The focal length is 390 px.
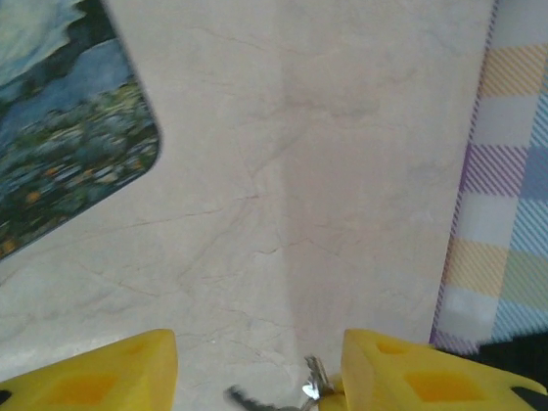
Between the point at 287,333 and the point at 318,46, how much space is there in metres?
0.260

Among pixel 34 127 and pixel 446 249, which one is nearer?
pixel 34 127

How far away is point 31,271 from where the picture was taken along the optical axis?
190 millimetres

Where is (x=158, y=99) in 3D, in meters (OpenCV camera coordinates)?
(-0.070, -0.064, 0.227)

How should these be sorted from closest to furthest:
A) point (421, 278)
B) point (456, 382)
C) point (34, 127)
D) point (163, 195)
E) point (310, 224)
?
point (456, 382) < point (34, 127) < point (163, 195) < point (310, 224) < point (421, 278)

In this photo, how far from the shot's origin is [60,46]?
118 mm

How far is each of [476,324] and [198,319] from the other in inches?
23.55

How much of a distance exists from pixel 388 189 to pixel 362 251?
0.273ft

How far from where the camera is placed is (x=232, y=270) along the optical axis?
0.295m

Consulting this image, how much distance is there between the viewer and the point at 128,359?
72 mm

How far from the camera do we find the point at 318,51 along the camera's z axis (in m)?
0.332

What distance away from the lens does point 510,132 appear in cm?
68.5

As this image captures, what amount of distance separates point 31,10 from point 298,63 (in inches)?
9.11

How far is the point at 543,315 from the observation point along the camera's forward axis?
24.82 inches

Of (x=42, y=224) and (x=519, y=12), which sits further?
(x=519, y=12)

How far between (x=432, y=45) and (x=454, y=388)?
20.39 inches

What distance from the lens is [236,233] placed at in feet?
0.961

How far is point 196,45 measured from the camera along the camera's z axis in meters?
0.241

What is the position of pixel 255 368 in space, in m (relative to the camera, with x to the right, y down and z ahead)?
(-0.016, 0.143, 0.336)

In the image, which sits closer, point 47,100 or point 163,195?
point 47,100

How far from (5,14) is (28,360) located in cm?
17.1

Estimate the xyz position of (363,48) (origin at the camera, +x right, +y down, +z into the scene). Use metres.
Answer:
(0.088, -0.156, 0.382)

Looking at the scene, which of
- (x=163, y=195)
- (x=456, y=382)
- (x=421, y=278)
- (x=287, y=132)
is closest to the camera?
(x=456, y=382)
